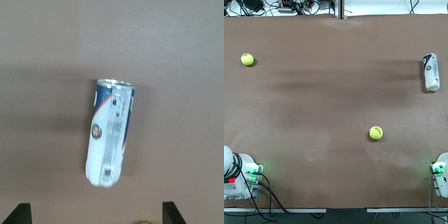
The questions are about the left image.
To center the gripper on the can at <112, 132>, go left or right?
right
In this camera frame, is the can at <112, 132> above or below where the gripper is pointing, i.e. should it move up or down?
up
Is the can at <112, 132> beyond where the jaws end up after a 12 cm advance along their pointing direction?
yes
